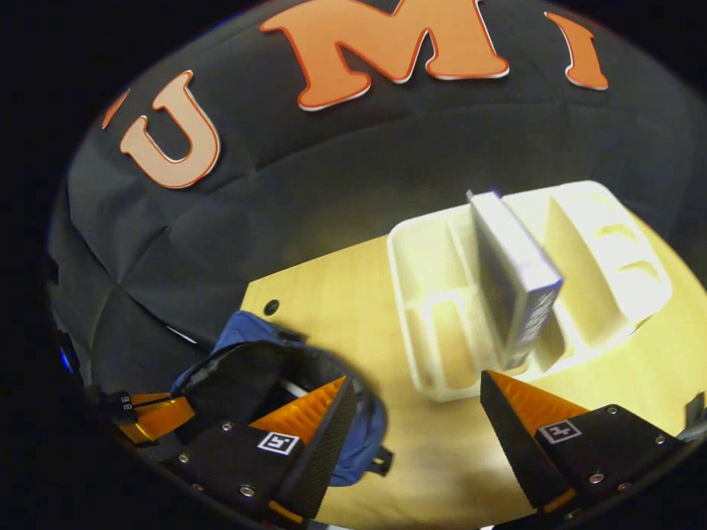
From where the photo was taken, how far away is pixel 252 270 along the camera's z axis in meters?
0.637

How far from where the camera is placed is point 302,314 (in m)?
0.543

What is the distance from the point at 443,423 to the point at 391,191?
48.9 centimetres

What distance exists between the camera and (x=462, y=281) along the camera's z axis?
37.9cm

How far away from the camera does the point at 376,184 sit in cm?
47.0

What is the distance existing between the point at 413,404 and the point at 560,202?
399 mm

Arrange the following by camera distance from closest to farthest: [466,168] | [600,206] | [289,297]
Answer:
1. [600,206]
2. [466,168]
3. [289,297]

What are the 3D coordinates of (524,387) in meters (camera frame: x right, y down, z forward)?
(0.085, 0.074, 0.088)

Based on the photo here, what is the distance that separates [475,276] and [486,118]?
1.089 ft

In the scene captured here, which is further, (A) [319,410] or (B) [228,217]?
(B) [228,217]

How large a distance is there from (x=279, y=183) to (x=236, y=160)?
0.362ft

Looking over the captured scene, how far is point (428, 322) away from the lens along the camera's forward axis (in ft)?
1.237

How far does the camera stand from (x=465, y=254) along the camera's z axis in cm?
33.8

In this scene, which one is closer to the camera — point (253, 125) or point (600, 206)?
point (600, 206)

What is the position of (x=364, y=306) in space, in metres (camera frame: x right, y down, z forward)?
(0.022, 0.094, 0.478)

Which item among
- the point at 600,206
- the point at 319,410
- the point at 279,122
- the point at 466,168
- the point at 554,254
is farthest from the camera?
the point at 466,168

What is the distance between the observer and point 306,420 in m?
0.090

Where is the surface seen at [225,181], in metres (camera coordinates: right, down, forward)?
(-0.276, -0.195, 0.428)

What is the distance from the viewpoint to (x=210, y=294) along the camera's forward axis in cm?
62.0

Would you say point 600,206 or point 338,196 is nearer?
point 600,206

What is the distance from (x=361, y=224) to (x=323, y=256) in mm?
159

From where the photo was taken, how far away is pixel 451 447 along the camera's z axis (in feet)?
0.733

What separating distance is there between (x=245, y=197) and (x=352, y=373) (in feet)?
1.464
